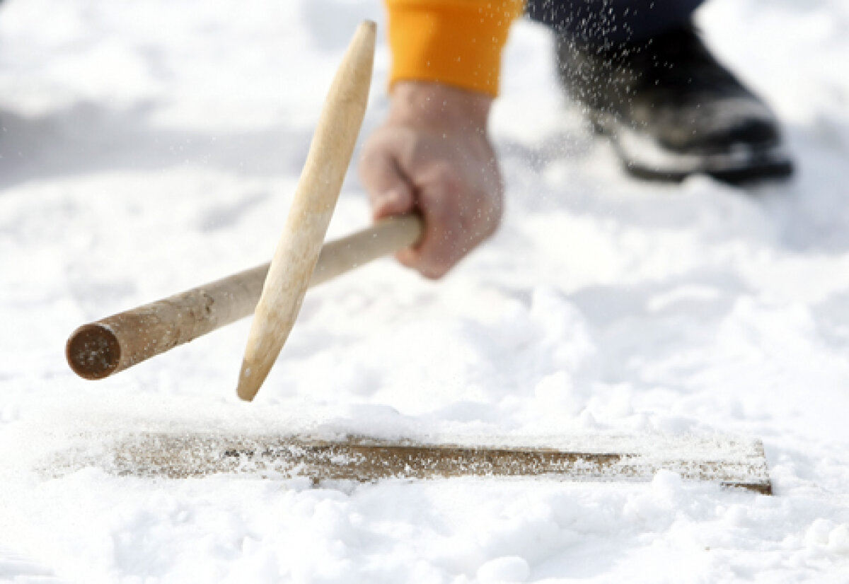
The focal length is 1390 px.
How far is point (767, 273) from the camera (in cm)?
94.7
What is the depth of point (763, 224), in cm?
101.4
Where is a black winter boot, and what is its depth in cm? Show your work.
Pixel: (674, 109)
Edge pixels: (557, 54), (791, 165)
Apparent size = sqrt((791 - 557)^2 + (165 - 54)^2) = 259 px
Actual size ≈ 21.0 cm
Distance = focal length * actual size / apparent size = 1390 * 21.0 / 259 = 112.7 cm
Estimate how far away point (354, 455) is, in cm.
66.5
